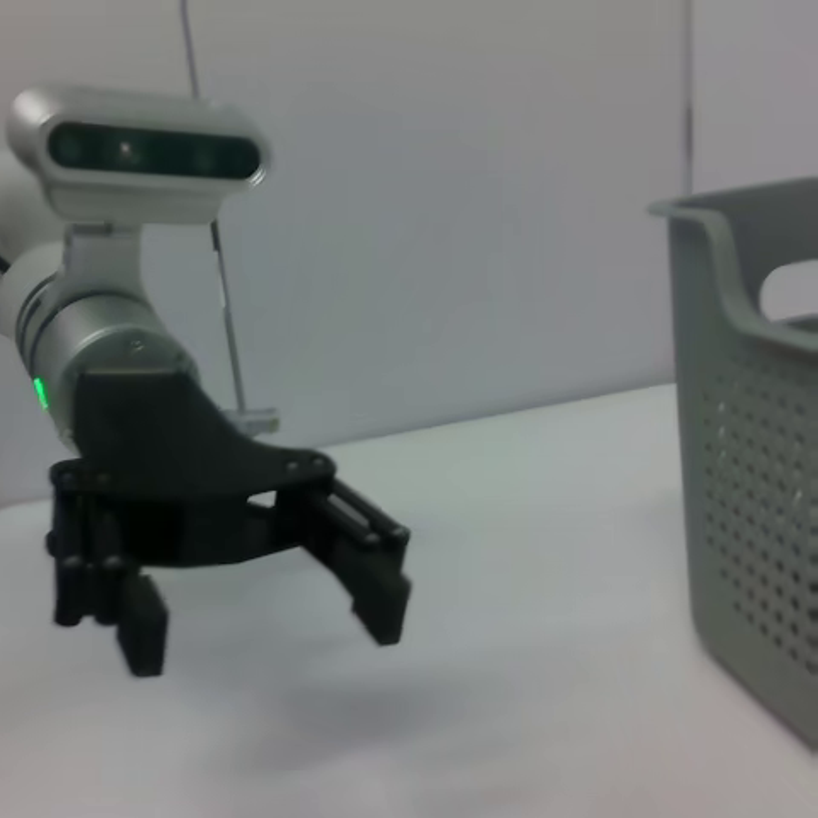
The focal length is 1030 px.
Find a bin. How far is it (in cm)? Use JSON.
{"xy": [750, 442], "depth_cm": 39.4}
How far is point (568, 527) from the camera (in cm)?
63.3
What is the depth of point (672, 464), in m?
0.71
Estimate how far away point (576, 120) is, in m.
0.82
